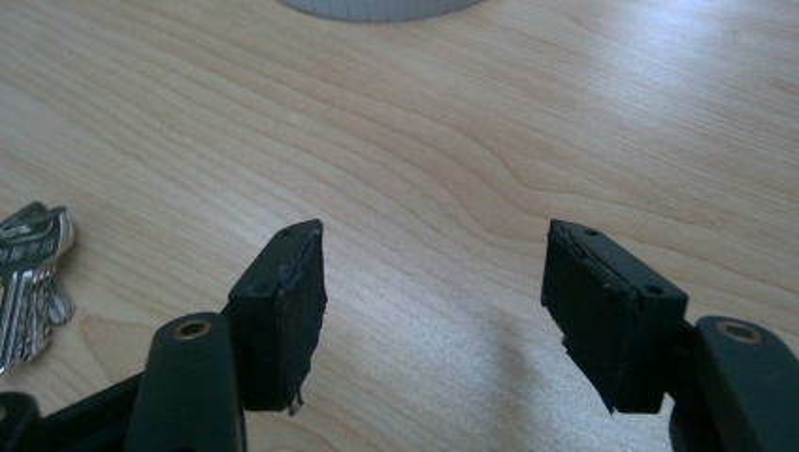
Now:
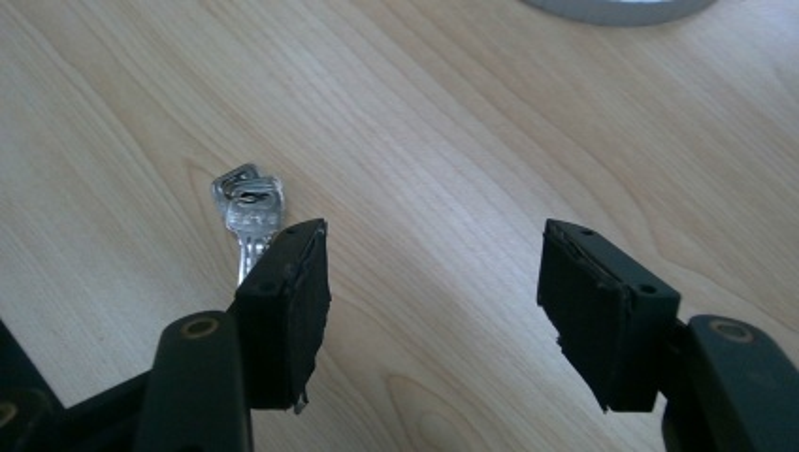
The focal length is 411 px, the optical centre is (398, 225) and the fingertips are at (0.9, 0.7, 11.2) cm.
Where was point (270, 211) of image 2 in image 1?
[47, 238]
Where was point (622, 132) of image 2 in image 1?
[452, 91]
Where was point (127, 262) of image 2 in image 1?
out of view
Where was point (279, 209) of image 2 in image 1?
[58, 235]
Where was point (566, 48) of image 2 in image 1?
[381, 42]
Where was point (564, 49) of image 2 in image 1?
[376, 43]
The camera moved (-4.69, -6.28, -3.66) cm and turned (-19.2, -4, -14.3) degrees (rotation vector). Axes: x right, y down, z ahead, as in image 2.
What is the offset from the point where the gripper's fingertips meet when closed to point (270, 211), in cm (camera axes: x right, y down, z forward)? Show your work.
Match in image 1: (47, 238)
Lens distortion: small
Without the rotation = (47, 238) rotated by (19.2, 4, 14.3) degrees = (93, 13)
Parallax in y = 13 - 211 = -198 px
Pixels from centre = 13 - 225 = -212 px
Depth = (focal length · move down - pixels from centre · move ahead) / parallax = (411 · (-6.28) - (-212) · (-3.66)) / (-198) = (-2581.08 - 775.92) / (-198) = -3357 / (-198) = 17.0 cm
Right of the camera = (x - centre x) · depth / focal length = (270 - 398) · 17.0 / 411 = -5.3 cm
Down from the camera = (y - centre y) · depth / focal length = (211 - 225) · 17.0 / 411 = -0.6 cm
Offset = (right, down, depth) - fingertips = (-5.3, -0.6, 17.0) - (0.9, 0.7, 11.2) = (-6.2, -1.3, 5.8) cm
Would closing now pinch that exact spot? no
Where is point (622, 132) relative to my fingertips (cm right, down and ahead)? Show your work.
Match in image 1: (452, 91)
Lens distortion: small
Without the rotation = (452, 91) rotated by (19.2, 4, 14.3) degrees = (552, -63)
Parallax in y = -63 - 132 = -195 px
Pixels from centre = -63 - 225 = -288 px
Depth = (focal length · move down - pixels from centre · move ahead) / parallax = (411 · (-6.28) - (-288) · (-3.66)) / (-195) = (-2581.08 - 1054.08) / (-195) = -3635.16 / (-195) = 18.6 cm
Right of the camera = (x - centre x) · depth / focal length = (622 - 398) · 18.6 / 411 = 10.1 cm
Down from the camera = (y - centre y) · depth / focal length = (132 - 225) · 18.6 / 411 = -4.2 cm
Offset = (right, down, depth) - fingertips = (10.1, -4.2, 18.6) - (0.9, 0.7, 11.2) = (9.2, -4.9, 7.4) cm
Would closing now pinch that exact spot? no
